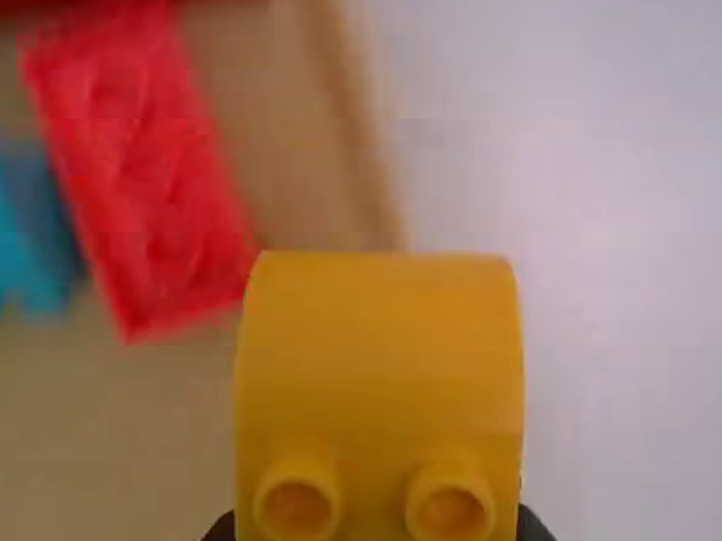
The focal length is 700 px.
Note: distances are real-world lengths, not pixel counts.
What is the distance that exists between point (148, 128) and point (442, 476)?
0.095 m

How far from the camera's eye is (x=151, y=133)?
135 millimetres

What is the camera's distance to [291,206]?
0.147m

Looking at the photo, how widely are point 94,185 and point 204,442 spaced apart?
60 millimetres

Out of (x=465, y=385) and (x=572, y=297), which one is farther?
(x=572, y=297)

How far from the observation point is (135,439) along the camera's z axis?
155mm

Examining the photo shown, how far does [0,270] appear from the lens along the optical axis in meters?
0.134

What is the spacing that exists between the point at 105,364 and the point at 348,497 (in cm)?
9.8

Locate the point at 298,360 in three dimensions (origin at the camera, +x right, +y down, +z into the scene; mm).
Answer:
(-7, 10, 74)

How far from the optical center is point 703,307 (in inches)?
5.75

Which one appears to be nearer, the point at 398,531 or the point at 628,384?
the point at 398,531

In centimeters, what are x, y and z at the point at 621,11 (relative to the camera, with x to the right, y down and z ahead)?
(5.3, -5.3, 14.1)

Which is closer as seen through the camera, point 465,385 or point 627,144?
point 465,385

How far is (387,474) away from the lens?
0.072 m

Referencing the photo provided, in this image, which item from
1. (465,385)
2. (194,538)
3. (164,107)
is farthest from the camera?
(194,538)

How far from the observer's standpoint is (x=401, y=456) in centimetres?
7.2

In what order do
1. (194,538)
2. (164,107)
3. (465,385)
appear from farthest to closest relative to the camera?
1. (194,538)
2. (164,107)
3. (465,385)

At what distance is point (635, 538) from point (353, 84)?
0.386 feet

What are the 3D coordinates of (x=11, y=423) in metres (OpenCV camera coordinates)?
(-0.080, 0.035, 0.157)

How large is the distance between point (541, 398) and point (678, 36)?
0.080m

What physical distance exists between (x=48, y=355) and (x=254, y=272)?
0.305 ft

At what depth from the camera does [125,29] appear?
0.436 ft

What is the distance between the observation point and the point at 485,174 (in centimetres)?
14.7
